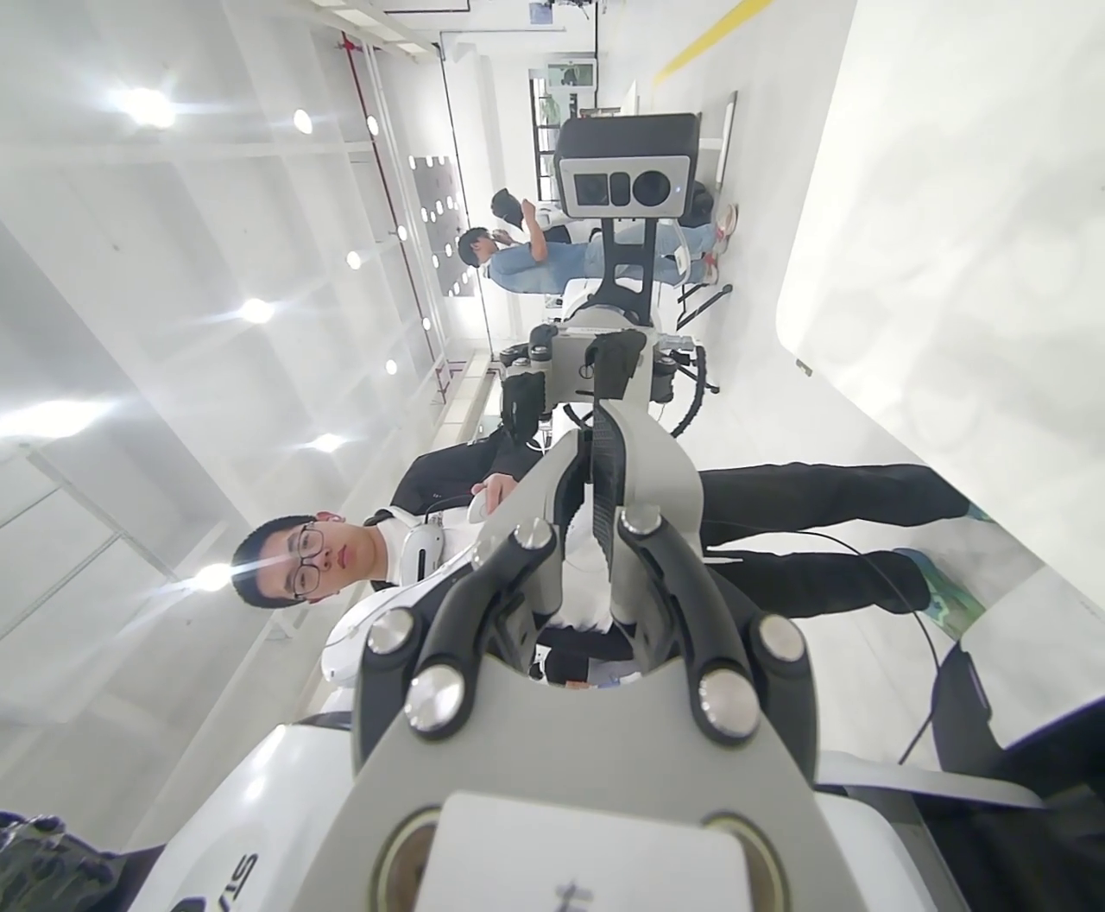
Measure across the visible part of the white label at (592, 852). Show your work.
True size ≈ 3.6 cm
Edges: (432, 852), (741, 852)
Apparent size = 741 − 432 = 309 px
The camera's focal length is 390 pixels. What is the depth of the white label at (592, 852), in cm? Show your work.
Distance from the camera = focal length × true size ÷ apparent size = 390 × 3.6 ÷ 309 = 4.5 cm
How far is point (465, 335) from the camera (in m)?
7.076
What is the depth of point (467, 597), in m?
0.073
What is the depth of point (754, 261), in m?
2.026
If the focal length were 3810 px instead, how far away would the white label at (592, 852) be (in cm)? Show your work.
Distance from the camera = focal length × true size ÷ apparent size = 3810 × 3.6 ÷ 309 = 44.4 cm
